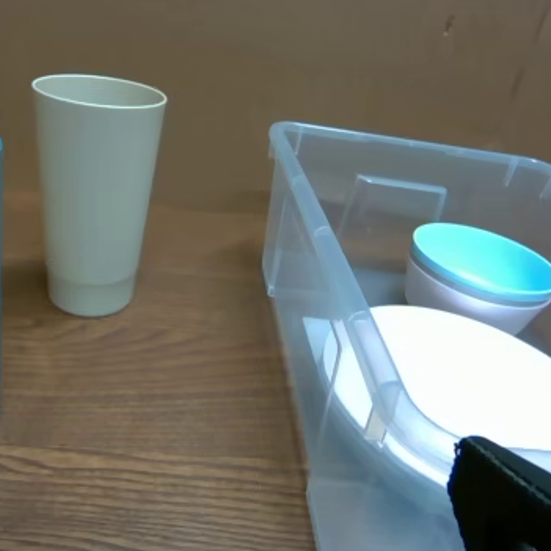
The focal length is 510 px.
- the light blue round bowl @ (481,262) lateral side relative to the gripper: Right
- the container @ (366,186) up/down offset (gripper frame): 6.8 cm down
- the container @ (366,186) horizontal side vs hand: Right
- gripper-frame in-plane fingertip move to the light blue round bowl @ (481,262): 23.4 cm to the right, 11.0 cm down
